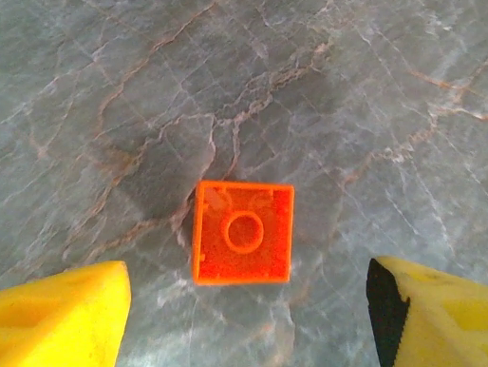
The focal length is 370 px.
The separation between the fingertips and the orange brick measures 3.1 cm.
